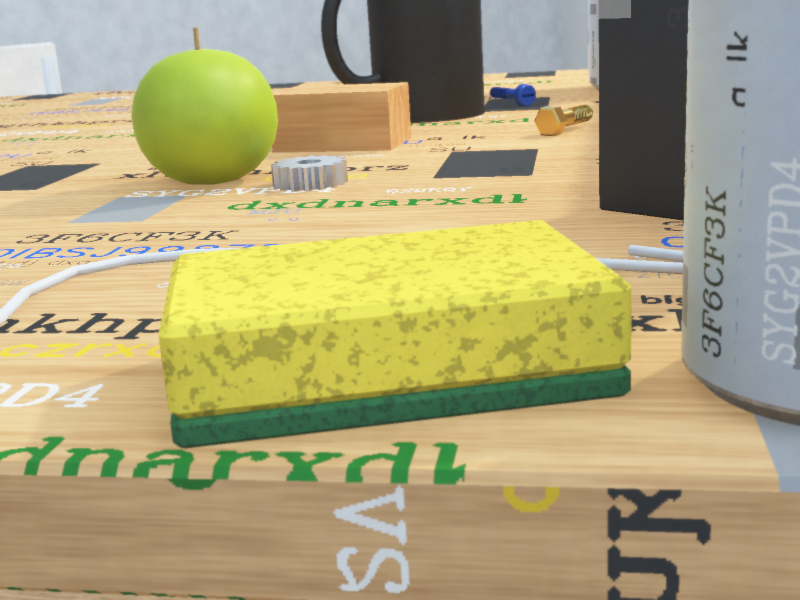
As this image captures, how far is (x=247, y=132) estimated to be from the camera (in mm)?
469

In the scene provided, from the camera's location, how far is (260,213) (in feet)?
1.39

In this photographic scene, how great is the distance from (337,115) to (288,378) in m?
0.38

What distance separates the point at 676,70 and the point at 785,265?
18.0cm

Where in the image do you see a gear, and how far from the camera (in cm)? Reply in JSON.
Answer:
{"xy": [309, 173], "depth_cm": 46.4}

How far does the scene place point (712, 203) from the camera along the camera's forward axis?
201 mm

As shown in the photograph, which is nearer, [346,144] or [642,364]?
[642,364]

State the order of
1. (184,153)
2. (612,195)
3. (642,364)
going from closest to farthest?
(642,364) → (612,195) → (184,153)

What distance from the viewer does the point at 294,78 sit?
146.90 inches

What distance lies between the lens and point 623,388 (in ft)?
0.71

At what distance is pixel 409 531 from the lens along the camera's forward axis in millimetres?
194

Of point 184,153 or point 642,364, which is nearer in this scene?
point 642,364

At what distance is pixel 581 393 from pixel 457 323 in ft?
0.10

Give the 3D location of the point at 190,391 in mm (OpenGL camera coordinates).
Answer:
(-41, -18, -203)

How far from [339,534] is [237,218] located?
0.787 feet

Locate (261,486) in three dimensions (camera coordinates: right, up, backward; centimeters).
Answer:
(-2.6, -3.5, -19.6)

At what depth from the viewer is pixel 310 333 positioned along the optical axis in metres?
0.20

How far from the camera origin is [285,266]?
0.24m
